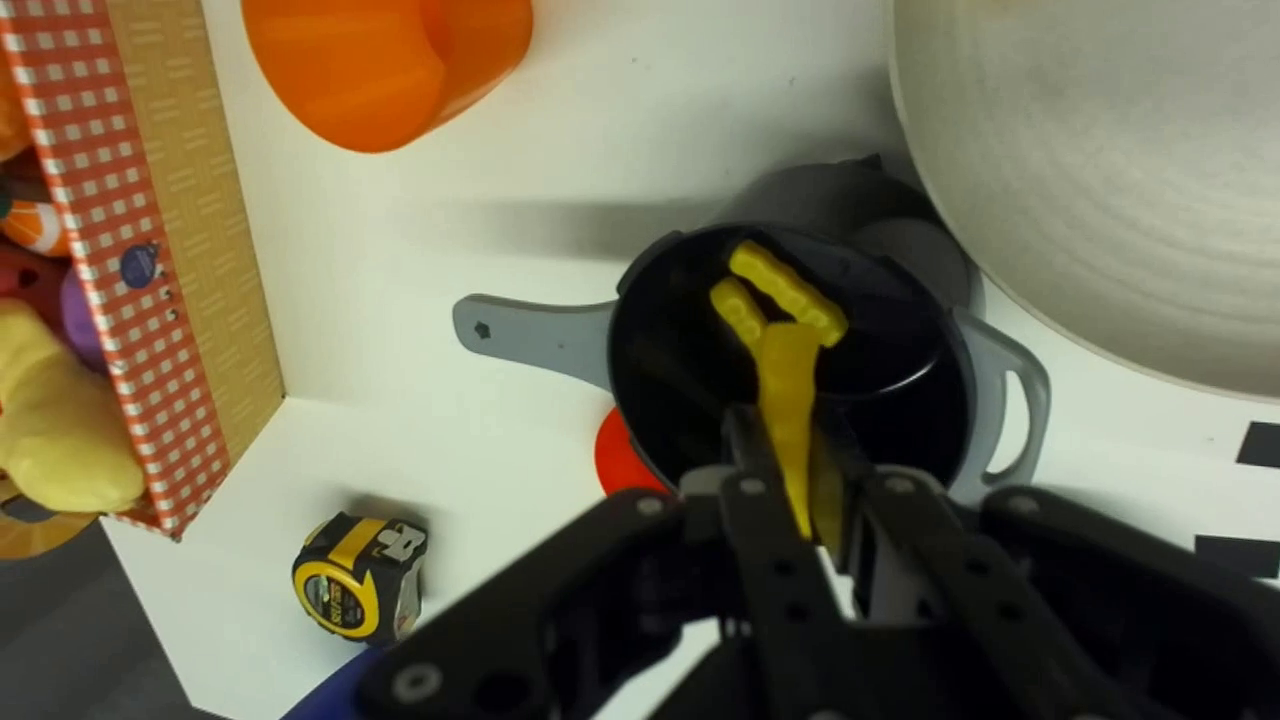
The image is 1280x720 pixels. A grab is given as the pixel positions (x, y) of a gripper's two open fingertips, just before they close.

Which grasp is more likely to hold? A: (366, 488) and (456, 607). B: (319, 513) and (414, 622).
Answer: B

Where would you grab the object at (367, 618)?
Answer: [[320, 513], [429, 614]]

